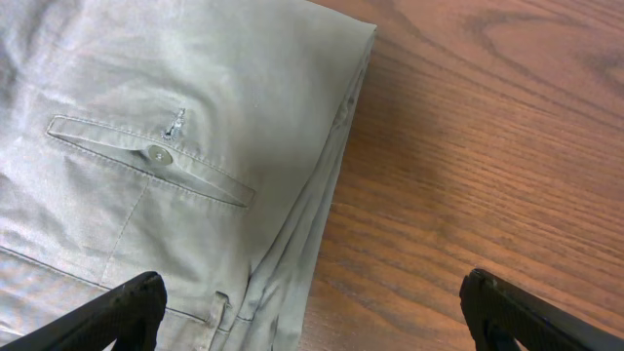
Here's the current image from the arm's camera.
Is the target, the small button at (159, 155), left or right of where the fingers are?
I'm going with left.
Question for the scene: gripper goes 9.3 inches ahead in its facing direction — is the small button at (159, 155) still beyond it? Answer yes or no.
No.
